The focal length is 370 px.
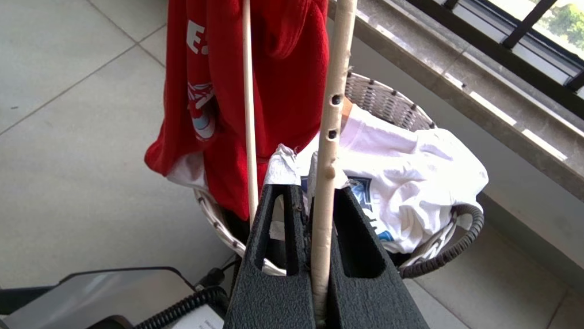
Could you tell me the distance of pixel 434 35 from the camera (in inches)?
30.63

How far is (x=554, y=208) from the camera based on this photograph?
0.769 m

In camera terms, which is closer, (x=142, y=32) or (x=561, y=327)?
(x=561, y=327)

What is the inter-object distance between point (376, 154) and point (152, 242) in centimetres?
51.7

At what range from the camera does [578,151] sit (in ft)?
2.280

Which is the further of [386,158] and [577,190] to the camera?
[577,190]

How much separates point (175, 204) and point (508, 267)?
77.5cm

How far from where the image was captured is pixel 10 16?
997 mm

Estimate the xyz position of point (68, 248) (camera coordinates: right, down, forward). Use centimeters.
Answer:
(-47.6, 17.9, 76.2)

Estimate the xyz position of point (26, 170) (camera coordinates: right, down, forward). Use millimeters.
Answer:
(-609, 13, 820)

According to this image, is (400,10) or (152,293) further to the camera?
(400,10)

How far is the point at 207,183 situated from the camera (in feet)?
1.611

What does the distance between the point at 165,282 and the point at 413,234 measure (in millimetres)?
353

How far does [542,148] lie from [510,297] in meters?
0.361

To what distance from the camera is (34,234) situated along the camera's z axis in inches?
30.09

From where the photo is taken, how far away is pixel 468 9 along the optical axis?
72.8 centimetres

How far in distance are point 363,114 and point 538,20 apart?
0.344 meters

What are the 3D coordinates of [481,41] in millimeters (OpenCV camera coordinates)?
(350, -226, 713)

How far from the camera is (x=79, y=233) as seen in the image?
77.7 centimetres

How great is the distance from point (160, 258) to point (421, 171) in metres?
0.559

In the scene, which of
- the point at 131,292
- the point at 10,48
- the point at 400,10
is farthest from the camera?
the point at 10,48

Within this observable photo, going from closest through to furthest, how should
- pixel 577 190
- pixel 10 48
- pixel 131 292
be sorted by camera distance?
pixel 131 292 < pixel 577 190 < pixel 10 48

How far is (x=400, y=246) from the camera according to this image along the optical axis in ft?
1.628
